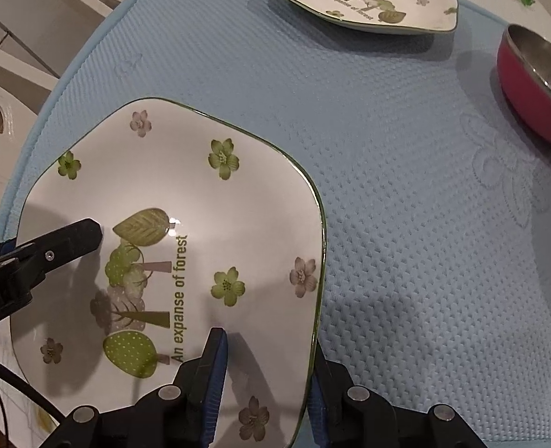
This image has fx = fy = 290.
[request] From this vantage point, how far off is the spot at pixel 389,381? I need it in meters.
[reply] ~0.134 m
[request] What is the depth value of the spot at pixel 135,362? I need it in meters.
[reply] ~0.127 m
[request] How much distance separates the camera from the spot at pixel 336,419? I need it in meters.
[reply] ~0.065 m
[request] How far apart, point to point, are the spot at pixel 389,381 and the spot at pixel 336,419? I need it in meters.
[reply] ~0.089 m
